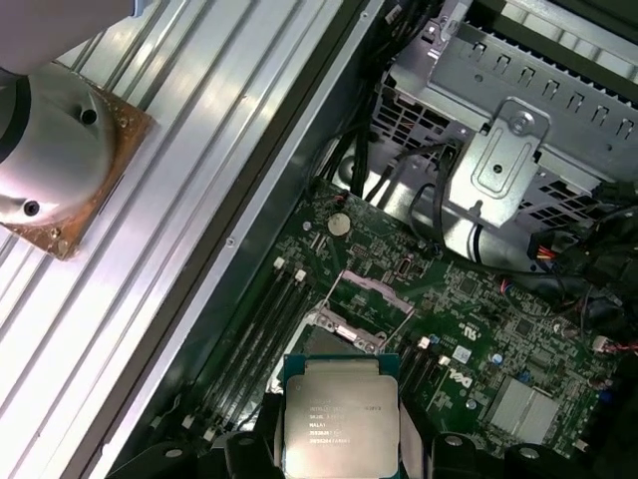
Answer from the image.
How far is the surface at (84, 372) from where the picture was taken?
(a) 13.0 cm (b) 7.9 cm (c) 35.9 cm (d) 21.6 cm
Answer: c
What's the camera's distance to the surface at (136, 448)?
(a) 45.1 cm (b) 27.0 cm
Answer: b
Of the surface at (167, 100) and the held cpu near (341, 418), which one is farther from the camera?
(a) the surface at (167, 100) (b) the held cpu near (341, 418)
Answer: a
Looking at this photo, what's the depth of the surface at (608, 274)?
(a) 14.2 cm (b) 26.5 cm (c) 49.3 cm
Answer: b
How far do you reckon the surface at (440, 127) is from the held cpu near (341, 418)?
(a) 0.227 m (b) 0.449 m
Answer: a
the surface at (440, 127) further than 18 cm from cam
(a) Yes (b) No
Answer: a
